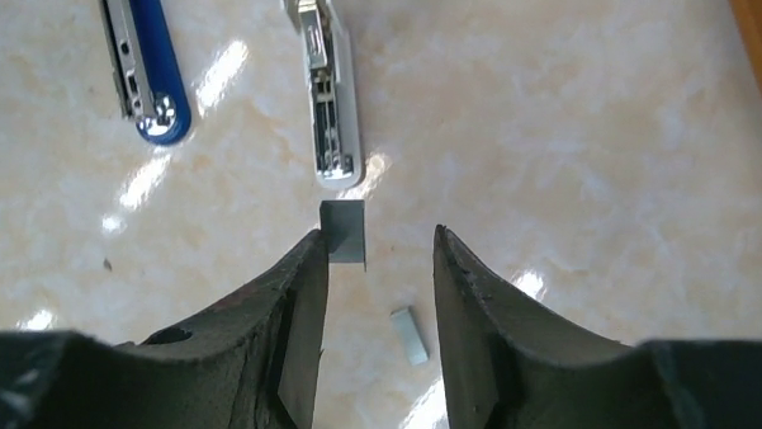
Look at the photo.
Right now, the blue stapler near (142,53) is 25.1 cm from the gripper tips.
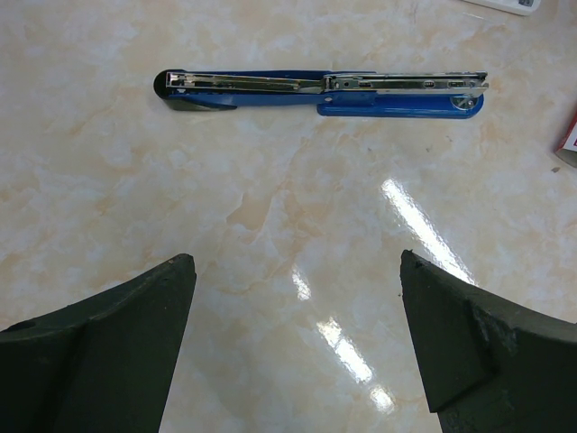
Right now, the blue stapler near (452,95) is 24.3 cm from the gripper tips.
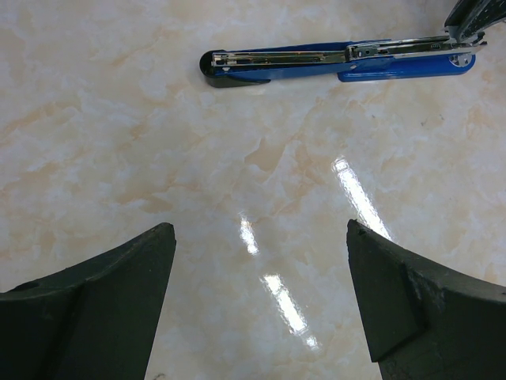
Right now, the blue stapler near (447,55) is 29.7 cm from the gripper tips.
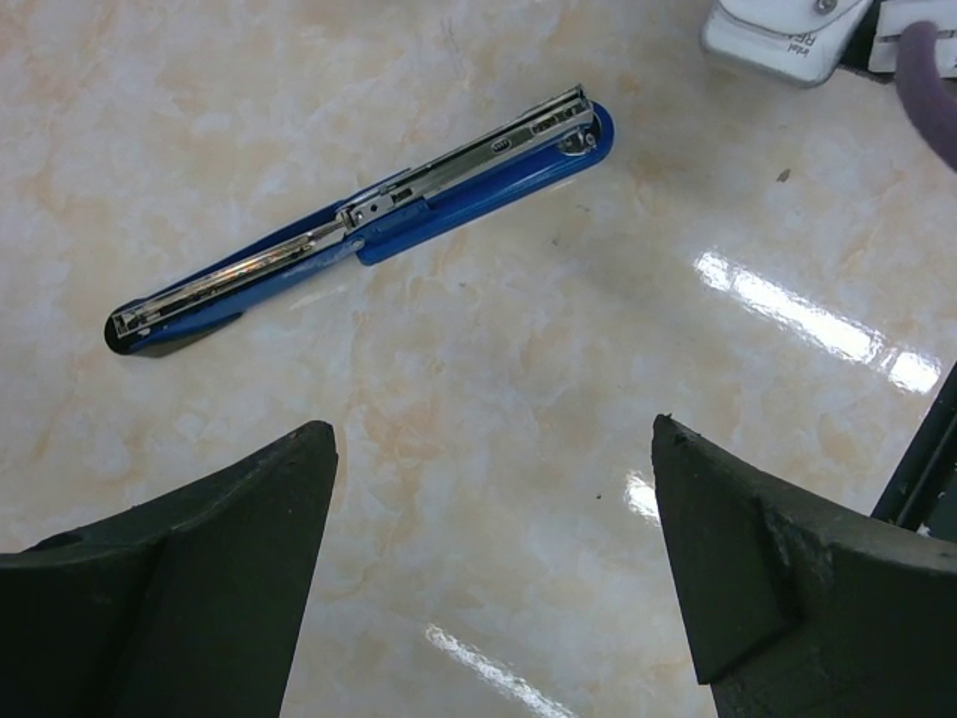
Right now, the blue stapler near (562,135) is 19.7 cm from the gripper tips.
